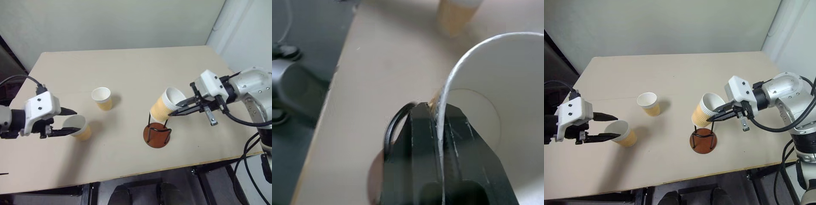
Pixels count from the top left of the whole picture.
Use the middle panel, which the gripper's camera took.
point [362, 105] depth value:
30 centimeters
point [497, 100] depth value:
14 centimeters
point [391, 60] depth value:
34 centimeters
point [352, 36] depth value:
35 centimeters
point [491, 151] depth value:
6 centimeters
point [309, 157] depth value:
26 centimeters
